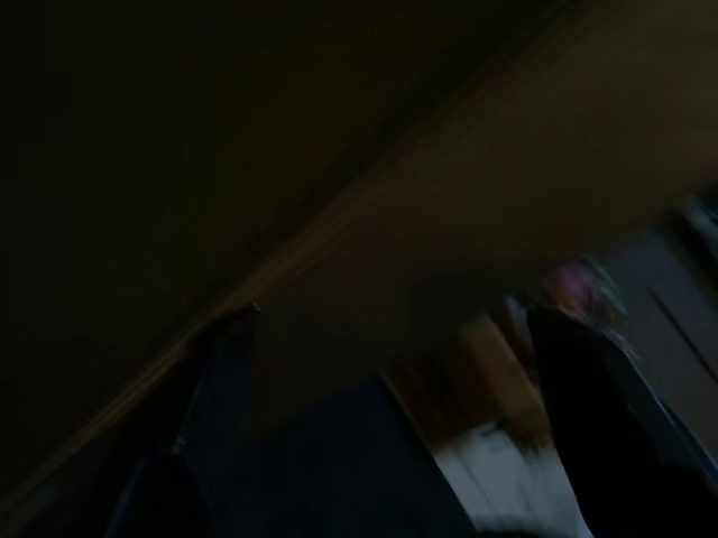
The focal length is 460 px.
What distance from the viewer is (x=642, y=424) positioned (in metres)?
0.069

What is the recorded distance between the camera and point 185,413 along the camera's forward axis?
0.232 ft
